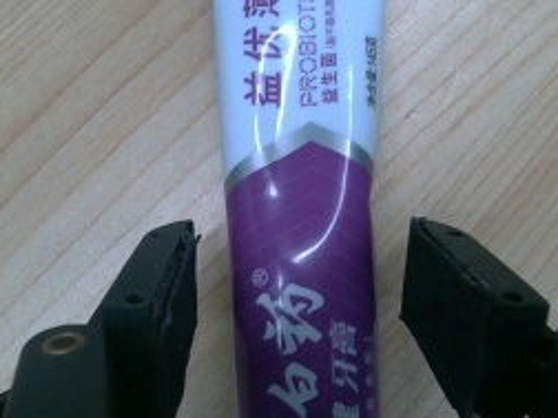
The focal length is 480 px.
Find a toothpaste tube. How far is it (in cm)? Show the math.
Pixel: (295, 12)
Edges: (229, 230), (370, 230)
Size in pixels = 370 − 229 = 141 px
Real size ≈ 2.9 cm
Depth = focal length × real size / size in pixels = 480 × 2.9 / 141 = 9.9 cm
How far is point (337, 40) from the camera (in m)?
0.105
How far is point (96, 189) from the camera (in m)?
0.123
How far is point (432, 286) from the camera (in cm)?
8.4
